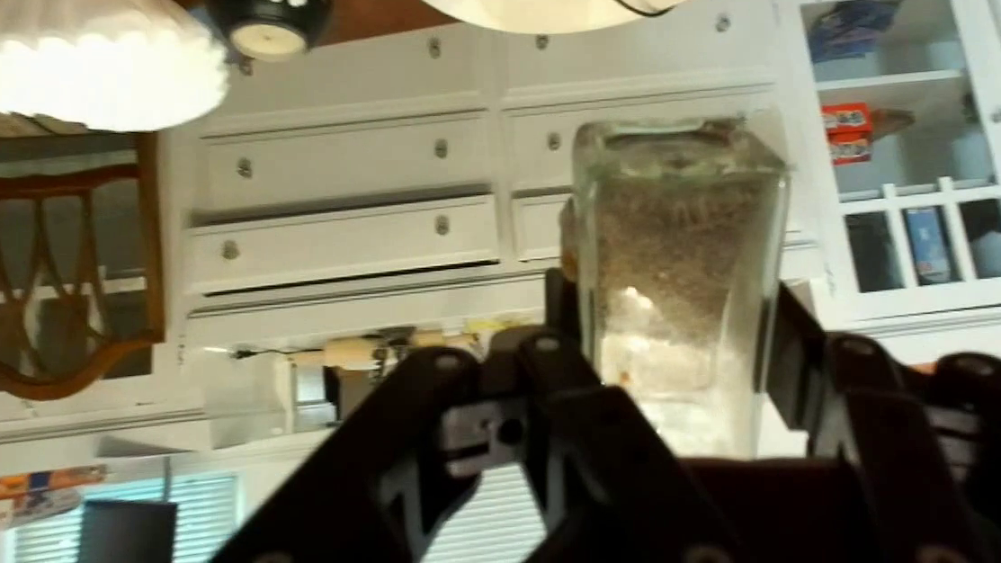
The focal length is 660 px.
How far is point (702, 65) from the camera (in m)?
1.51
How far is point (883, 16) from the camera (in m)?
1.60
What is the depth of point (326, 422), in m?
1.60
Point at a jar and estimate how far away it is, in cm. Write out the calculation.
Location: (678, 248)
Edges: (563, 270), (776, 294)
Apparent size = √((776 − 563)² + (294 − 270)²) = 214 px
Physical size ≈ 4.7 cm
Depth = focal length × physical size / apparent size = 660 × 4.7 / 214 = 14.5 cm
